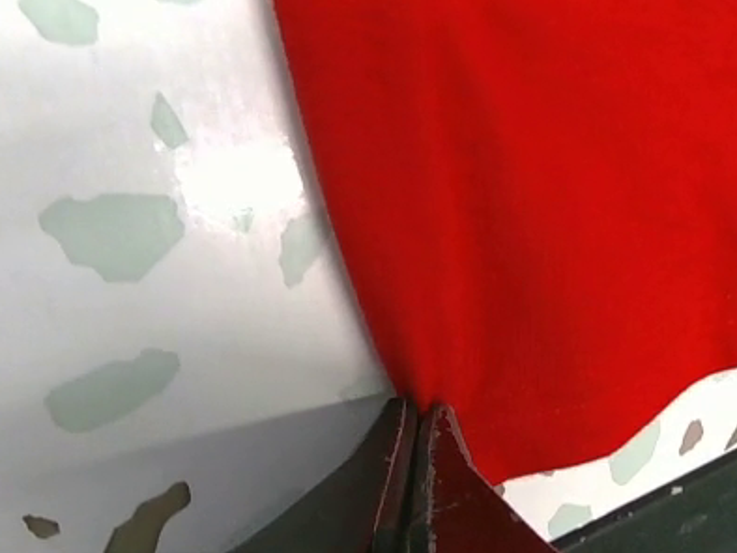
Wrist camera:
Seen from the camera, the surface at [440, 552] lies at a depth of 7.6 cm.
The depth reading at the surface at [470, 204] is 13.8 cm.
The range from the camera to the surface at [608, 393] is 16.4 cm.
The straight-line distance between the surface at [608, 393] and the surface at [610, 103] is 6.6 cm.
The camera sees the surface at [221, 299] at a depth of 12.9 cm.
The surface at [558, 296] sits 15.1 cm from the camera.
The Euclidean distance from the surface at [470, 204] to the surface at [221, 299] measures 4.8 cm.
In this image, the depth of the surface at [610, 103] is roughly 14.4 cm.
